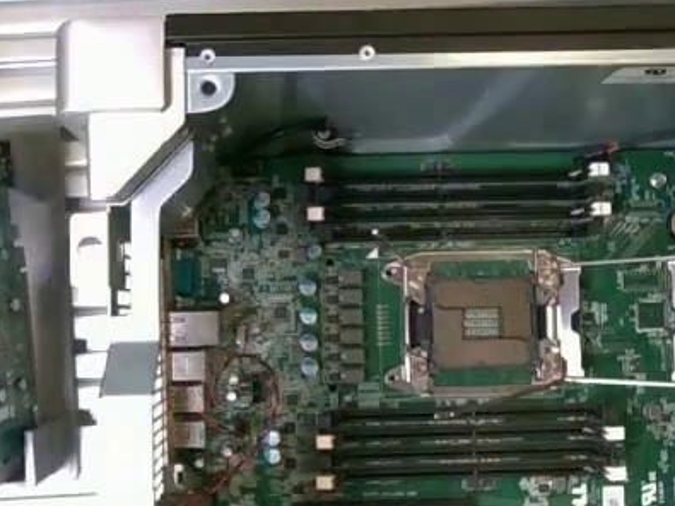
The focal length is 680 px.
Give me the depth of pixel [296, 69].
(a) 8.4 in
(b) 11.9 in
a
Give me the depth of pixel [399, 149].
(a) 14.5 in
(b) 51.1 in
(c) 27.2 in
a
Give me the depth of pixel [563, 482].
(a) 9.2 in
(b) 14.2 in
b
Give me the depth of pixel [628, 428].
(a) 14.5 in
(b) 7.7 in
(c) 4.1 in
a
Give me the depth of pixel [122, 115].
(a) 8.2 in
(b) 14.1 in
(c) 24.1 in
a
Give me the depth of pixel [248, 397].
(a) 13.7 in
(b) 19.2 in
a
